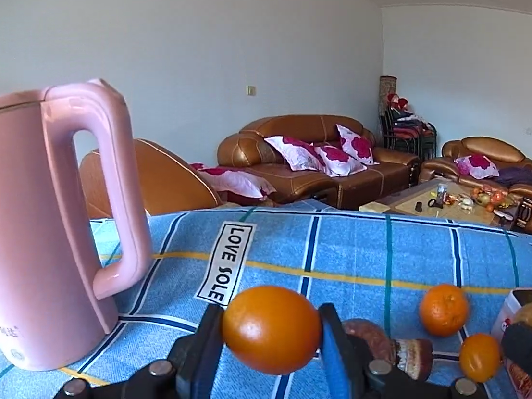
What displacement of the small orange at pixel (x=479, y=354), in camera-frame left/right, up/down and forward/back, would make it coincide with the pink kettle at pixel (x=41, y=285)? Left by 12.8 inches, then up by 2.0 inches, then forward by 0.1 inches
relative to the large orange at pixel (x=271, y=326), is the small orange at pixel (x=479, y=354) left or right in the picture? Right
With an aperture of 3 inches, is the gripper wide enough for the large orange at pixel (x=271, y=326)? Yes
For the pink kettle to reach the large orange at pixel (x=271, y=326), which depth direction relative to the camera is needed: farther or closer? Closer
